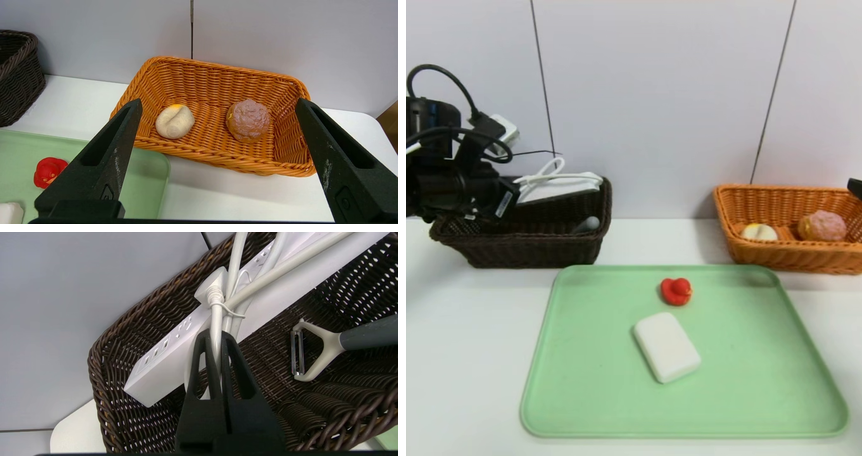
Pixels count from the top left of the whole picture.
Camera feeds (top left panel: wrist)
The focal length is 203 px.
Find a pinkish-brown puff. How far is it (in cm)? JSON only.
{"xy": [248, 119], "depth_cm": 32.6}
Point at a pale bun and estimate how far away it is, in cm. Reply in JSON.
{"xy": [175, 121], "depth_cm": 33.7}
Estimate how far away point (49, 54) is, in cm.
43.2
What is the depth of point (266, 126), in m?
0.334
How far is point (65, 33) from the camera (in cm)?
38.8
